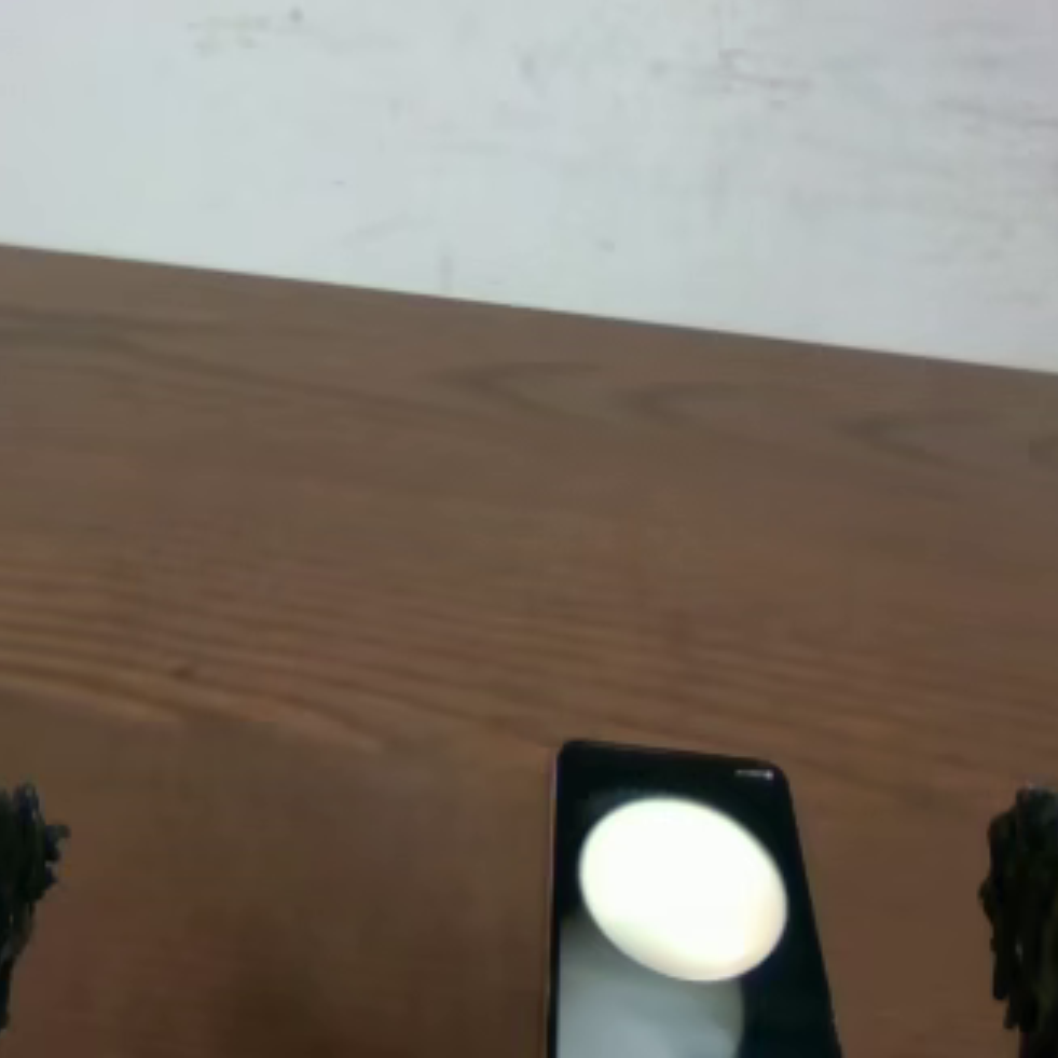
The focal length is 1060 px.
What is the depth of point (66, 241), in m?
0.60
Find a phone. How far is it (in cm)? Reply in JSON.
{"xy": [687, 972], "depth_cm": 25.5}
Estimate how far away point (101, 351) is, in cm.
50.9
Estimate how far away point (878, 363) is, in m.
0.60
